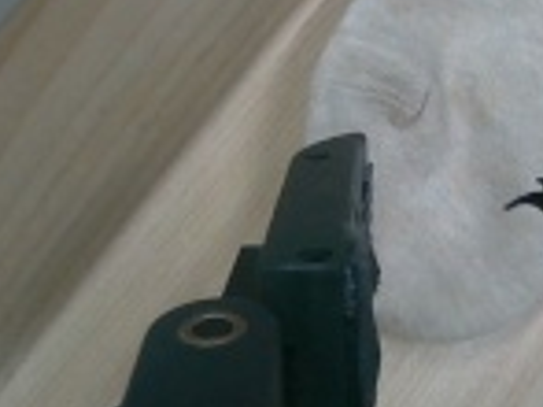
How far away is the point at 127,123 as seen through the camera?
0.176 m

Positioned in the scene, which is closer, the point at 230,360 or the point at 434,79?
the point at 230,360

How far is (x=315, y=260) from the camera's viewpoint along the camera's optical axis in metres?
0.082

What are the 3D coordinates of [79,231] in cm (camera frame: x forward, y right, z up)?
(17.3, -3.8, -0.6)

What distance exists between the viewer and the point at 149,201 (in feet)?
0.571

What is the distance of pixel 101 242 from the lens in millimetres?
173

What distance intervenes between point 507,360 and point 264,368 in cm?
11.9

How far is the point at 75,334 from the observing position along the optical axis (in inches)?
6.71

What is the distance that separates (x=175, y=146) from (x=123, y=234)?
0.070 feet

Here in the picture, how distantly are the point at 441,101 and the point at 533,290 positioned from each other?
0.158ft

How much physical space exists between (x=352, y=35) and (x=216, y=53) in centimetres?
3.0

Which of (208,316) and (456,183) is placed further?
(456,183)

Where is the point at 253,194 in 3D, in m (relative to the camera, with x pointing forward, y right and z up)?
(0.175, -0.003, 0.002)

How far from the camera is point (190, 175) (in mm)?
175

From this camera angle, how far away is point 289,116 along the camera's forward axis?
0.178 meters

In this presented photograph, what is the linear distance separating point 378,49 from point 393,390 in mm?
76

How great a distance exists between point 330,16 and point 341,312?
0.372 feet

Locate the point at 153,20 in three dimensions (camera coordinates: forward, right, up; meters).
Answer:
(0.178, -0.024, 0.039)

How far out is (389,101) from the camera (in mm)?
179

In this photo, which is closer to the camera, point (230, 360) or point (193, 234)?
point (230, 360)

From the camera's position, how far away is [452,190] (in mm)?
178
